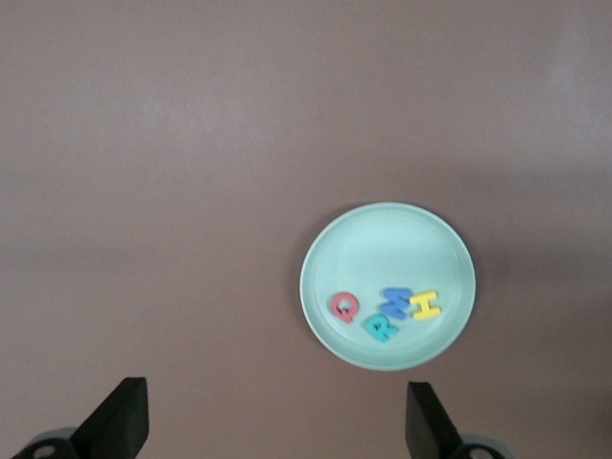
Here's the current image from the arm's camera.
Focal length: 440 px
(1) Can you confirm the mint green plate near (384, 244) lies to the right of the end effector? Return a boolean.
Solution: True
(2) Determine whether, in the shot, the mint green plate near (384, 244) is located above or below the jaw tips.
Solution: The mint green plate near (384, 244) appears above the jaw tips in the shot.
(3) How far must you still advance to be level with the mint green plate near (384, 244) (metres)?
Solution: Looks like 0.355 metres.
